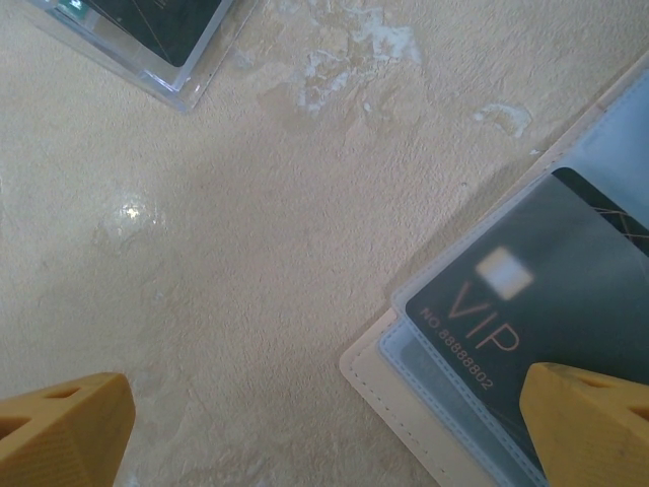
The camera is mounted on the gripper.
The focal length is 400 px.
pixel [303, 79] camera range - 5 in
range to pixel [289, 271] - 5 in
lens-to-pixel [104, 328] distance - 6 in
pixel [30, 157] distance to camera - 6 in
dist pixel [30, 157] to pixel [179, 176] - 3 in
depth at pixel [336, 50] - 5 in
